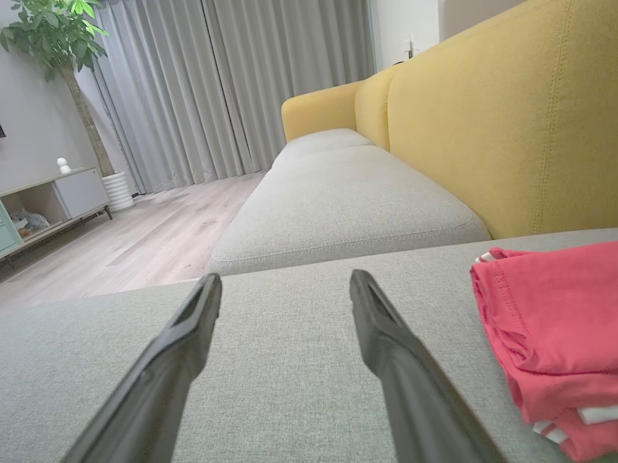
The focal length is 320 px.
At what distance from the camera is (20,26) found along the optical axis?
2338 millimetres

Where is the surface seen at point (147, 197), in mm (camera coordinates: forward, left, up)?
(3554, 1867, 394)

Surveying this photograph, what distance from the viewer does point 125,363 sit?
0.940 feet

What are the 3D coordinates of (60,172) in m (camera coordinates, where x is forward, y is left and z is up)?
(2.650, 2.196, 0.536)

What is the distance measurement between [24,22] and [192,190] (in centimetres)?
189.6

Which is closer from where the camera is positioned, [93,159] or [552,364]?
[552,364]

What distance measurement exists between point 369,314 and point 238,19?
12.605 feet

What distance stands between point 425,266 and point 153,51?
3.900m

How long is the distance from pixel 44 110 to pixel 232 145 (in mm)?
1757

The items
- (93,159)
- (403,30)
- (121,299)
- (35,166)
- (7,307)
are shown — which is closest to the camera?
(121,299)

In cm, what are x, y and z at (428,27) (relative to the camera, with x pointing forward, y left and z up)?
(173.9, -60.7, 104.0)

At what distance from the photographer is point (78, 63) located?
2.631 meters

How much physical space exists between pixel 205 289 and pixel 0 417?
325 millimetres

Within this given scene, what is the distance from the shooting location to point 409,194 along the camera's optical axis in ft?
2.334

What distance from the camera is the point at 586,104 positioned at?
1.507ft

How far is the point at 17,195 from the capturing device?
218.4 centimetres

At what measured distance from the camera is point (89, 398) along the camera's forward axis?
250 millimetres

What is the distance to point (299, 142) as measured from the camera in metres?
2.306

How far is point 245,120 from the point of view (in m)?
3.545

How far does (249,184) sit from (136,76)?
1793 millimetres

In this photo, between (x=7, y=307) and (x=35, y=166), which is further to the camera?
(x=35, y=166)

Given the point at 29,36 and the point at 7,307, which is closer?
the point at 7,307

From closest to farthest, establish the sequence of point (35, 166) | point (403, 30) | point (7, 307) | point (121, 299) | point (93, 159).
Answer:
1. point (121, 299)
2. point (7, 307)
3. point (403, 30)
4. point (35, 166)
5. point (93, 159)
